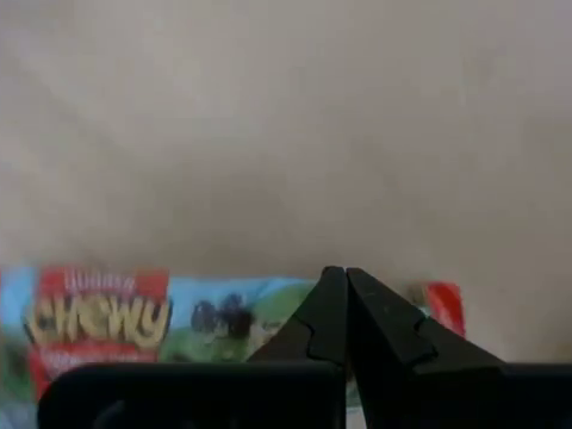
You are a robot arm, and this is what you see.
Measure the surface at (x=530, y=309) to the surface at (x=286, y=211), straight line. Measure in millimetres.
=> Close to 116mm.
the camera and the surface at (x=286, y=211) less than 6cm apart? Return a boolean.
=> false
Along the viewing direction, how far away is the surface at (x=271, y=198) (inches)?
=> I'd estimate 5.0in.
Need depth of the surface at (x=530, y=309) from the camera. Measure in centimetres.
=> It's 15.8cm away.
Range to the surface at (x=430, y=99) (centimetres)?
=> It's about 14.0cm away.
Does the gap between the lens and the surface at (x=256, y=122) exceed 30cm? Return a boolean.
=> false
